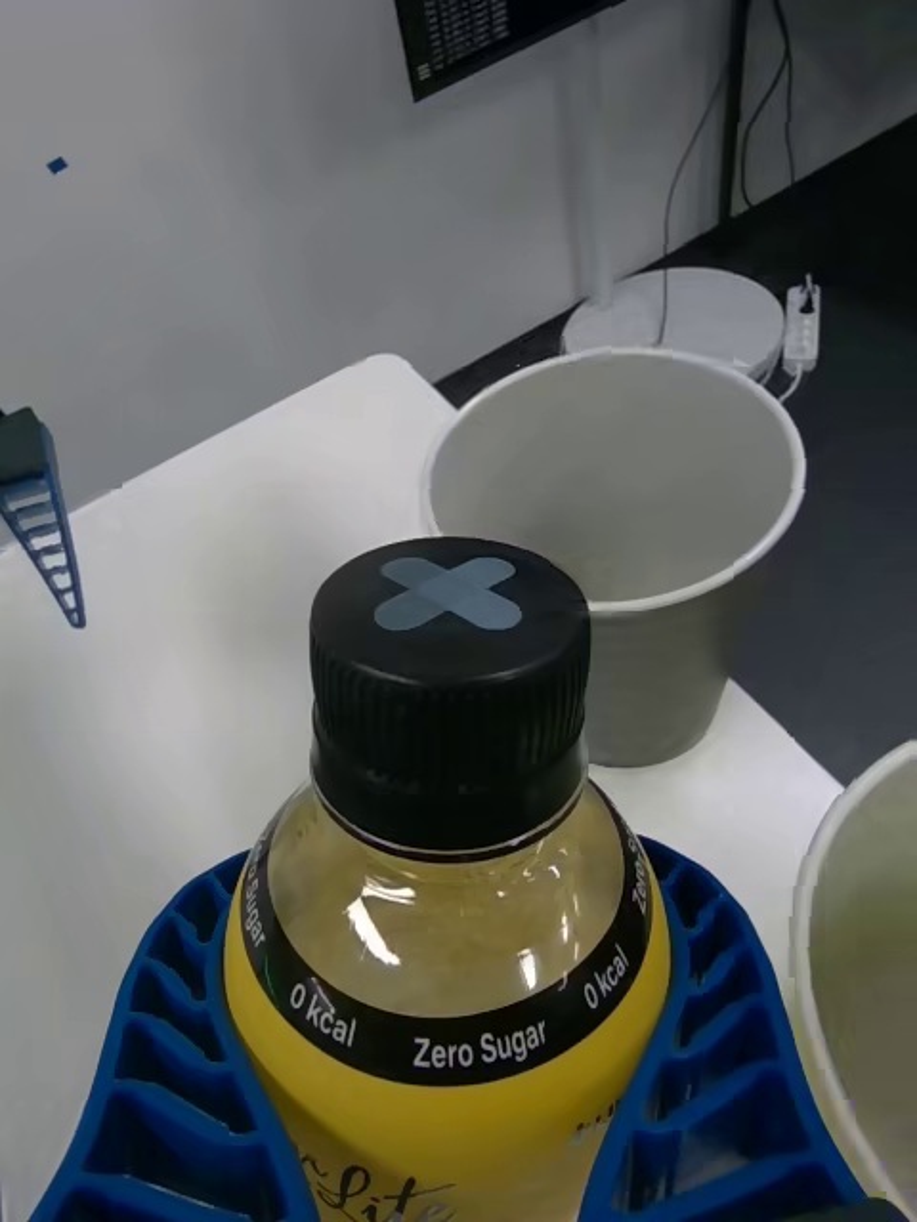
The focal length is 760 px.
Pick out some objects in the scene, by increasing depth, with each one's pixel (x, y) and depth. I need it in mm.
1. grey bucket: [660, 482], 530 mm
2. black monitor: [446, 42], 1233 mm
3. white power strip: [803, 317], 1907 mm
4. white round base: [723, 317], 1972 mm

